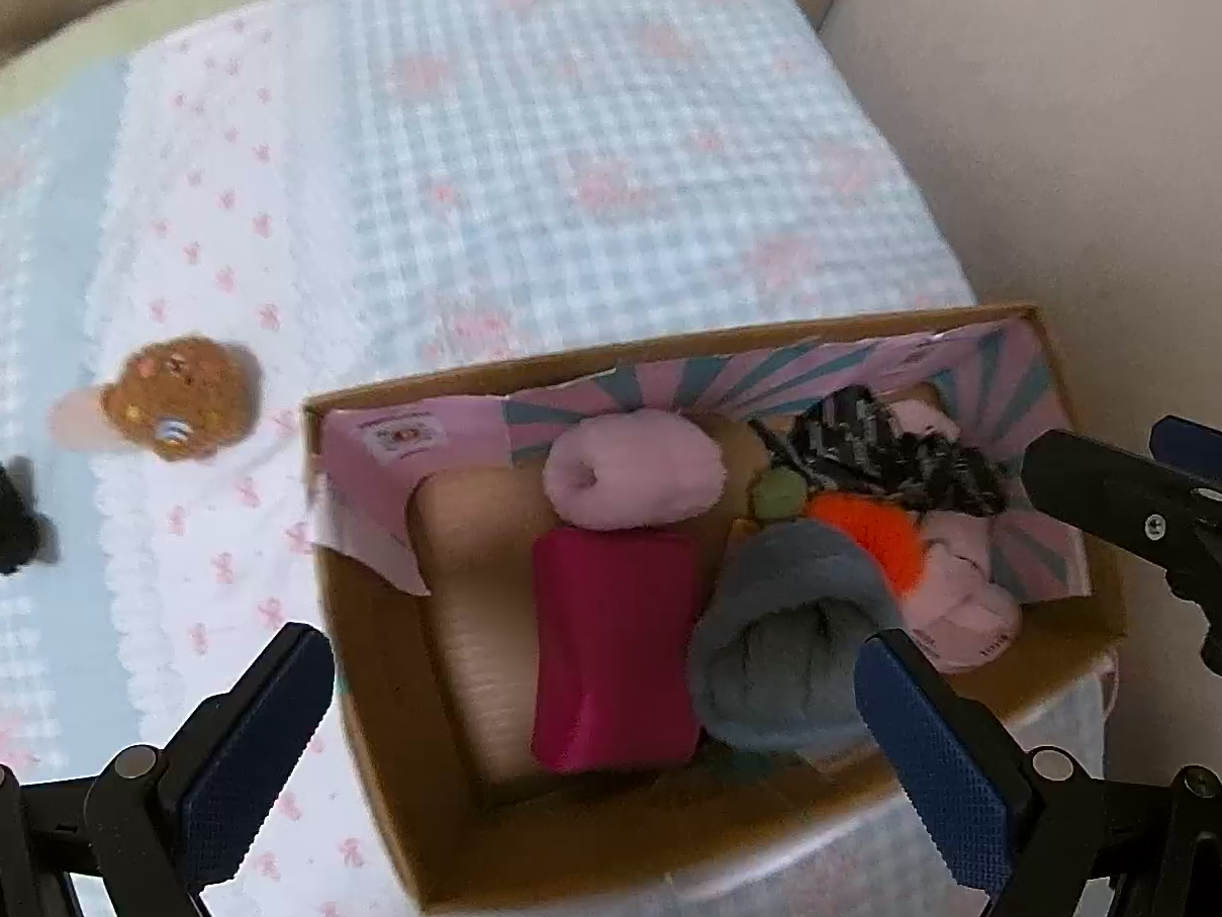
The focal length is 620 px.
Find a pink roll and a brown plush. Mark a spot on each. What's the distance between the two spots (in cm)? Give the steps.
Pink roll: at (630, 473), depth ≈ 22.9 cm
Brown plush: at (180, 404), depth ≈ 24.2 cm
Difference in the image plane ≈ 20.7 cm
Depth difference = 24.2 - 22.9 = 1.3 cm
Straight-line distance = √(difference in the image plane² + depth difference²) = √(20.7² + 1.3²) = 20.7 cm
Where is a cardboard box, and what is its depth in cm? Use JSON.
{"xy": [384, 724], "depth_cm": 18.2}
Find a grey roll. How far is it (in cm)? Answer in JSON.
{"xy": [781, 645], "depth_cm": 20.7}
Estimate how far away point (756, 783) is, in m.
0.207
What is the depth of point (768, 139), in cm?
35.9
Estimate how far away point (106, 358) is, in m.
0.275
